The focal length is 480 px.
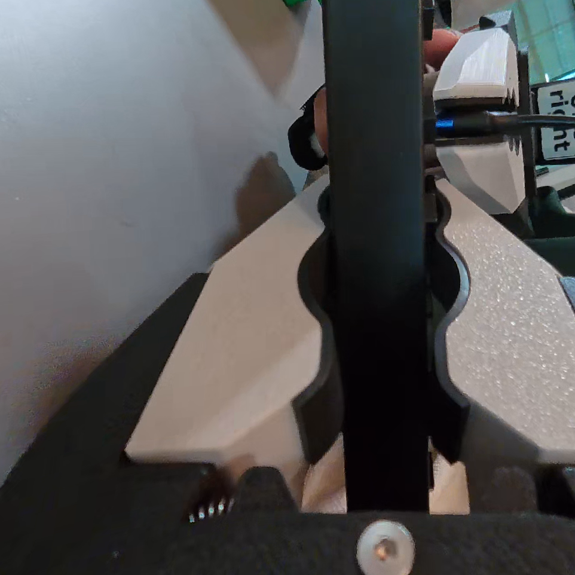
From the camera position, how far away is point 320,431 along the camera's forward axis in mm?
77

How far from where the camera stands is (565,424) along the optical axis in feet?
0.207

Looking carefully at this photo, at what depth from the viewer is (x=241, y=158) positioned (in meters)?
0.225

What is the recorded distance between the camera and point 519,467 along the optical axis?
0.209 feet

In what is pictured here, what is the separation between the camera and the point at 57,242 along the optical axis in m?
0.131

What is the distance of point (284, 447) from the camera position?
0.239 feet

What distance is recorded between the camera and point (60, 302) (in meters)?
0.127

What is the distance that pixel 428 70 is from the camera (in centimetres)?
17.3
